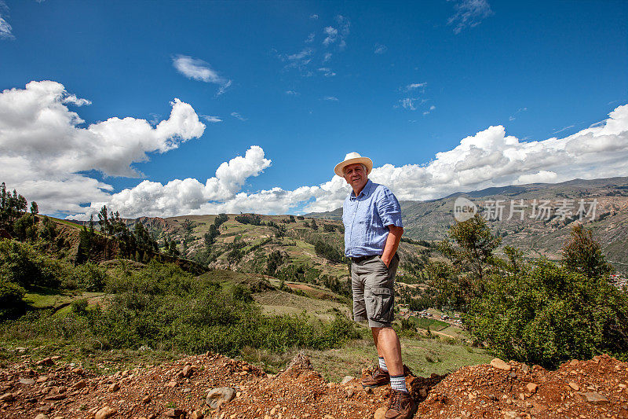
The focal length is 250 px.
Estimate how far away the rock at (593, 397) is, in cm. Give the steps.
Edge pixels: (583, 397), (606, 397)
Physical size ≈ 28.3 cm
Size in the image = 606 - 583 = 23 px
Depth = focal length × physical size / size in the image = 250 × 28.3 / 23 = 307.6 cm
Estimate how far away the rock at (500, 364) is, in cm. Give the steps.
Edge pixels: (491, 361), (511, 368)
Physical size ≈ 34.6 cm
Size in the image = √((511 - 491)² + (368 - 361)²) = 21 px
Depth = focal length × physical size / size in the image = 250 × 34.6 / 21 = 411.9 cm
